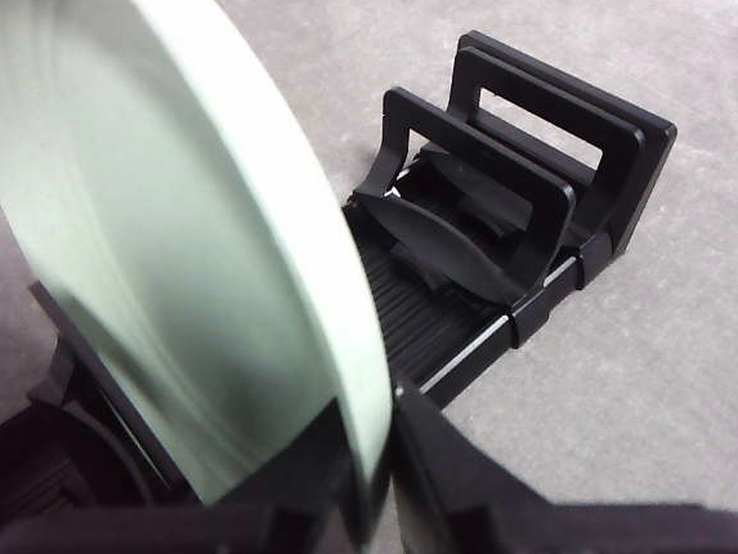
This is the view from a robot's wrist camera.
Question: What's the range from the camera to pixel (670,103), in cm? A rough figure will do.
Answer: It's about 39 centimeters away.

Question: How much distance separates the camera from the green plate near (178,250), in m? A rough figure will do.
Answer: Somewhere near 0.15 meters.

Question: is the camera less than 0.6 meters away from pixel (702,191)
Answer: yes

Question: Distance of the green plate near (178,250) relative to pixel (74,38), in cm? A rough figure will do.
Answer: It comes to 5 centimeters.

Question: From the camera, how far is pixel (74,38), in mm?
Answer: Maybe 138 millimeters.

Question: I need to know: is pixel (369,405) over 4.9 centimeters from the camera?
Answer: yes

